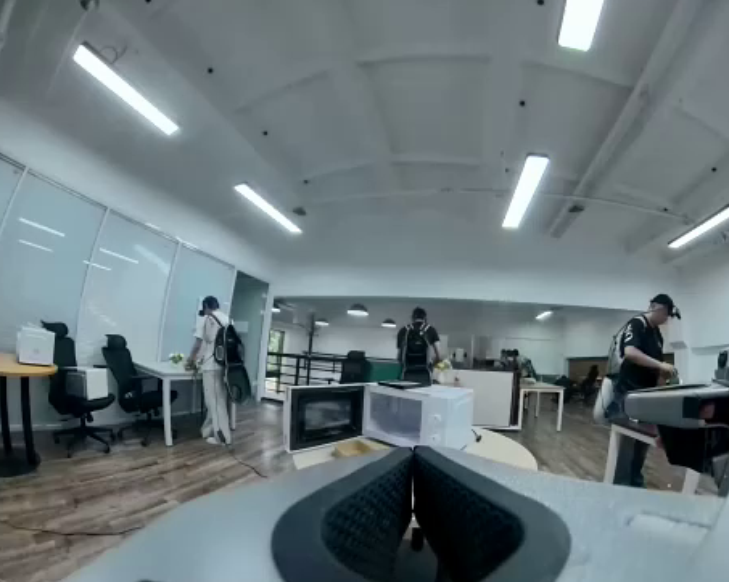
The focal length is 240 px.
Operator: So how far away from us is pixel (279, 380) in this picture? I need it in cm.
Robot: 507.4 centimeters.
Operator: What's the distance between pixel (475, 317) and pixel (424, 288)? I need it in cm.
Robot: 196.3 centimeters.
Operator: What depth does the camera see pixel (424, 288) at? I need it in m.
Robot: 4.115 meters.
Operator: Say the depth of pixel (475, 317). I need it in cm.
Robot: 517.9 centimeters.
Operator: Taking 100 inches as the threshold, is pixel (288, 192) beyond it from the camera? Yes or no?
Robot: Yes.
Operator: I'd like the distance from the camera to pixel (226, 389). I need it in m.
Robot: 2.525 meters.
